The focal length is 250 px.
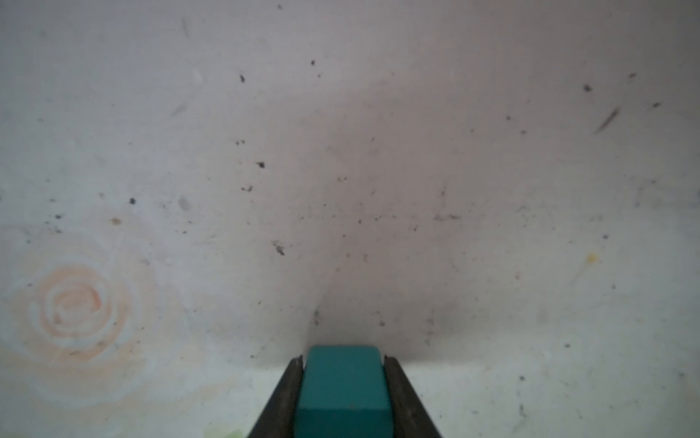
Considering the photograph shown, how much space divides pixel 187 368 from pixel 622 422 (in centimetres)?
19.5

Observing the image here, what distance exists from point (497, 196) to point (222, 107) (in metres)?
0.109

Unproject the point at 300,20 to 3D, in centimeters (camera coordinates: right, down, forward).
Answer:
(-1.5, -6.9, 8.7)

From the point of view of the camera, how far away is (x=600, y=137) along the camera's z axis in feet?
0.306

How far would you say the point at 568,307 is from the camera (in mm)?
103

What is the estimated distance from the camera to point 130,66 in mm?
88

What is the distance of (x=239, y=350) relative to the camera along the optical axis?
103 millimetres

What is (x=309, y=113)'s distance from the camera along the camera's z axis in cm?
9.1

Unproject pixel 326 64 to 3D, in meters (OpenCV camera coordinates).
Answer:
(-0.006, -0.056, 0.089)

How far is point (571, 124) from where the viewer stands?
93 millimetres

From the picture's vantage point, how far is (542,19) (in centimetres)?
8.8

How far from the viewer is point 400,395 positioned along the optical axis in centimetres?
7.2

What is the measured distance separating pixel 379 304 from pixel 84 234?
4.71 inches

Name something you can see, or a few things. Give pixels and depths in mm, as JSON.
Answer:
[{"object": "teal cube", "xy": [342, 383], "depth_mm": 83}]

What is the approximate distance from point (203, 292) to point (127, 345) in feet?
0.130
